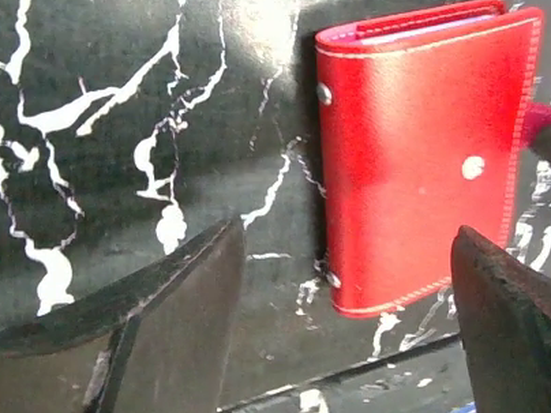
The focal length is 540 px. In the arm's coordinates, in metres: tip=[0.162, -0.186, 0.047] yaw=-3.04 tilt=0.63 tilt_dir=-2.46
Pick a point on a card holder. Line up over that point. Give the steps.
Card holder: pixel (426, 87)
Where the gripper would land: (291, 176)
Gap right in the image ≈ 0.036 m
Gap up in the image ≈ 0.031 m
Image right, in the arm's axes = (cos(yaw), sin(yaw)) = (cos(-3.04), sin(-3.04)) = (-0.995, -0.101)
Image up, in the arm's axes = (-sin(yaw), cos(yaw)) = (0.101, -0.995)
Move = gap right × image right + gap up × image up = 0.036 × (-0.995, -0.101) + 0.031 × (0.101, -0.995) = (-0.033, -0.034) m
Target = tip + move = (0.162, -0.186) + (-0.033, -0.034) = (0.129, -0.220) m
Length of the move = √((-0.033)² + (-0.034)²) = 0.047 m
Lined up already (within 0.02 m)? 0.047 ≥ 0.02, so no
